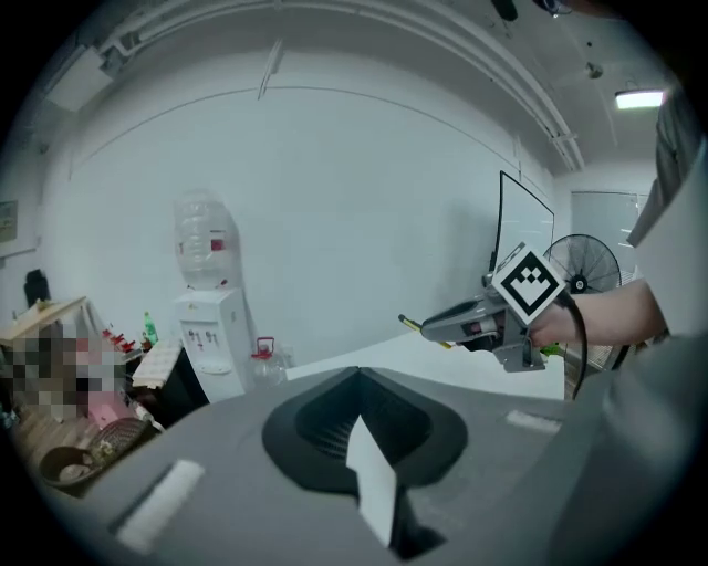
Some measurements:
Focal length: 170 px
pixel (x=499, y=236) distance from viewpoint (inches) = 34.5
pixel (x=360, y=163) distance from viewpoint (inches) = 34.5
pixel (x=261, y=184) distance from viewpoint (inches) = 31.1
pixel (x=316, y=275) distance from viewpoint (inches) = 39.5
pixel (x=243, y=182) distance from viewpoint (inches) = 30.0
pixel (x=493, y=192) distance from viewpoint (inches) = 45.1
